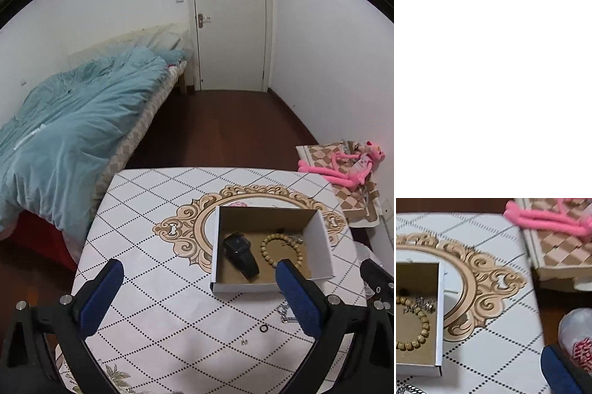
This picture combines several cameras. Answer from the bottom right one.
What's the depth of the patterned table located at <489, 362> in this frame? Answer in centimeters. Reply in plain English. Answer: Close to 27.8 cm.
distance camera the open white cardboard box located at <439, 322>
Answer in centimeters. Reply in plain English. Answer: It's about 21.8 cm away.
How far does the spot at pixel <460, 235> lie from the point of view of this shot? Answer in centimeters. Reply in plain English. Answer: Close to 37.4 cm.
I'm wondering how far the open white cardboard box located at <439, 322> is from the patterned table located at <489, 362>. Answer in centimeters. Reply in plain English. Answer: That's roughly 9.7 cm.
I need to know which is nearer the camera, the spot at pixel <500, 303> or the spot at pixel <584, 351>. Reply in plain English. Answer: The spot at pixel <500, 303>, by the look of it.
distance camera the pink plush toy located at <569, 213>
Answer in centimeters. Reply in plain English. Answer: The pink plush toy located at <569, 213> sits about 81.8 cm away.
